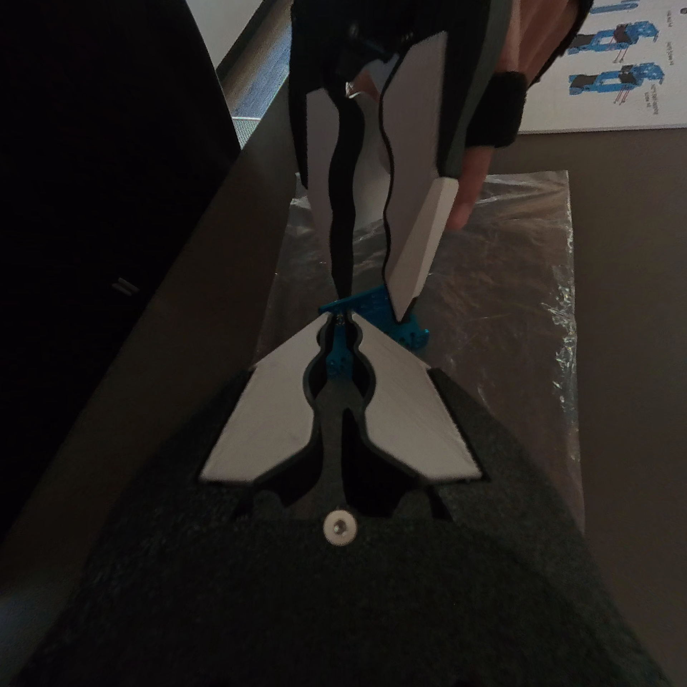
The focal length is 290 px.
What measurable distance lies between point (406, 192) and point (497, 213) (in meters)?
0.100

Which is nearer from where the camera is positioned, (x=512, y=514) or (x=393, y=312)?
(x=512, y=514)

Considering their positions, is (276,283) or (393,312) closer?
(393,312)

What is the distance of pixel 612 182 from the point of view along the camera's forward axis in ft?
0.563

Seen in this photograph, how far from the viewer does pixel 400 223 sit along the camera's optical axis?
118 mm

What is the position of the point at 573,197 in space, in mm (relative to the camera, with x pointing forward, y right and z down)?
(174, 139, -88)

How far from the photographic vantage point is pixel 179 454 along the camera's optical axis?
0.069 m

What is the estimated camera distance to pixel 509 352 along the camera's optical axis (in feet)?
0.505

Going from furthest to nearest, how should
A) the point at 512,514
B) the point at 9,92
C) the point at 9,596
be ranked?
the point at 9,596 → the point at 9,92 → the point at 512,514

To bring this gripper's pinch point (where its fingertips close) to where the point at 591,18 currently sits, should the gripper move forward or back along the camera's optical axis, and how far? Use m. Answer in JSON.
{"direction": "forward", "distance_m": 0.057}

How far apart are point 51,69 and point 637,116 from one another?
0.329m

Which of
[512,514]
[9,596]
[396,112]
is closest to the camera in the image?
[512,514]

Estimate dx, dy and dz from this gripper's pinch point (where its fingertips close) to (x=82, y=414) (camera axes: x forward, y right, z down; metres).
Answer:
(0.041, -0.174, 0.062)

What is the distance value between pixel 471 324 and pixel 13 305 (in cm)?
24.2

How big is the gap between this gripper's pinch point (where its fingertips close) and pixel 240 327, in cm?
7.7

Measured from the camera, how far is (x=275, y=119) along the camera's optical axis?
245 mm

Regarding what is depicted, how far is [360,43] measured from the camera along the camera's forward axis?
0.114m

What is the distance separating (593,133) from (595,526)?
22.7 centimetres

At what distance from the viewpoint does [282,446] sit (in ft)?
0.230

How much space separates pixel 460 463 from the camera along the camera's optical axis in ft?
0.218

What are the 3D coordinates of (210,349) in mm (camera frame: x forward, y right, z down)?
(190, -88, 4)

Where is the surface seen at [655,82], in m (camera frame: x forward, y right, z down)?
(0.185, 0.200, -0.167)

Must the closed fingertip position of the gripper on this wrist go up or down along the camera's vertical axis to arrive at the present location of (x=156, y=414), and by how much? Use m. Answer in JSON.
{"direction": "down", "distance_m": 0.060}

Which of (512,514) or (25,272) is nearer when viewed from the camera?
(512,514)

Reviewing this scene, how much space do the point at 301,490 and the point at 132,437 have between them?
0.164 meters

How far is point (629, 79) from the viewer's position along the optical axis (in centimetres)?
19.0

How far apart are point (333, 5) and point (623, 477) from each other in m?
0.230
